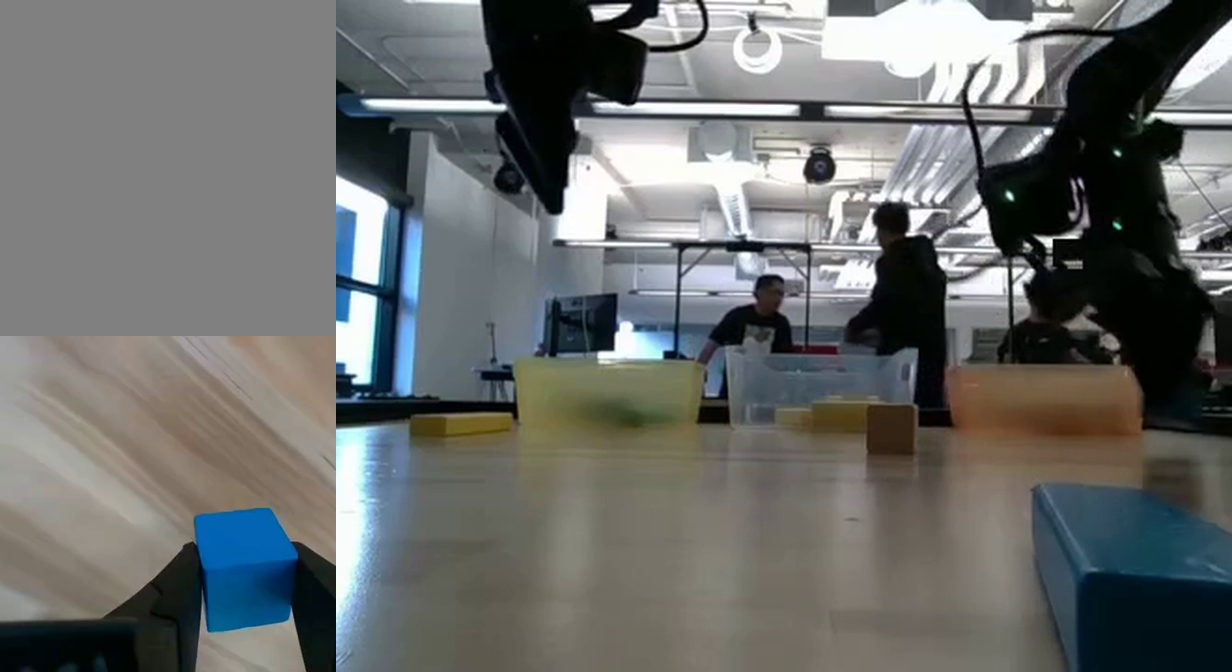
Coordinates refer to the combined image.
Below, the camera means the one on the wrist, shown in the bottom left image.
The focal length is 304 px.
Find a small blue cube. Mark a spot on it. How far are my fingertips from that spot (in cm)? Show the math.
Where the fingertips would meet: pixel (243, 556), depth: about 10.9 cm
Small blue cube: pixel (246, 560), depth: about 8.8 cm
Ahead = object depth - fingertip depth = 8.8 - 10.9 = -2.1 cm
Right of the fingertips: about -0.1 cm
Down from the fingertips: about -0.2 cm
Total distance = sqrt(ahead^2 + right^2 + down^2) = sqrt((-2.1)^2 + (-0.1)^2 + (-0.2)^2) = 2.1 cm
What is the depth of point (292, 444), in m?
0.120
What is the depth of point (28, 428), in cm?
12.6
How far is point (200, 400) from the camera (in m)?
0.115
